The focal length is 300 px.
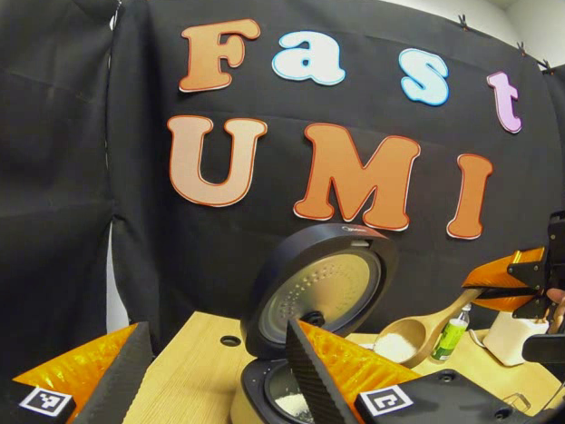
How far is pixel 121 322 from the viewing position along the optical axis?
98.2 cm

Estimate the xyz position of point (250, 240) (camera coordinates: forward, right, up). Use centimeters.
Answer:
(92.1, -9.9, -10.2)

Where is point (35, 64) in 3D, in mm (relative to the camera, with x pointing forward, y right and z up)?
(459, -617, 453)

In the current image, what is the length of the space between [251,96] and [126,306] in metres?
1.015

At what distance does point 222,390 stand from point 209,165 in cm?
73.4

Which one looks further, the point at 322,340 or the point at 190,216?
the point at 190,216

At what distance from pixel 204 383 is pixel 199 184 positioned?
67.5 cm

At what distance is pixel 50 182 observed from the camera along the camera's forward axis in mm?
600

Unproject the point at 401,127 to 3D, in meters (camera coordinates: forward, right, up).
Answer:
(0.862, 0.403, 0.300)

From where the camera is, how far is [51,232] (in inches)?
23.83

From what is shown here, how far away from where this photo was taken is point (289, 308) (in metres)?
0.406

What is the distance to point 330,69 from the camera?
2.797 ft

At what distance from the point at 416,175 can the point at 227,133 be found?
633 millimetres

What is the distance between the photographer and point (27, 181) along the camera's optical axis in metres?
0.510

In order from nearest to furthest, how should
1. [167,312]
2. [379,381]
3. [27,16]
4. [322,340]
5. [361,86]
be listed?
[379,381], [322,340], [27,16], [361,86], [167,312]

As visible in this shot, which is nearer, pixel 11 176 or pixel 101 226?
pixel 11 176

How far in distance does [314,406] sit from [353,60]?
103.1 cm

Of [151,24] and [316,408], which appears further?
[151,24]

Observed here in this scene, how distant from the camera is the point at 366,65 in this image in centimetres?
84.7

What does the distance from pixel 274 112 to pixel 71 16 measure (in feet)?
2.562

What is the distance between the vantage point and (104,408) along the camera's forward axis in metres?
0.062

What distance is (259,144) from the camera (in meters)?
0.875

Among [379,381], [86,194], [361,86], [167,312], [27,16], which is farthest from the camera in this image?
[167,312]
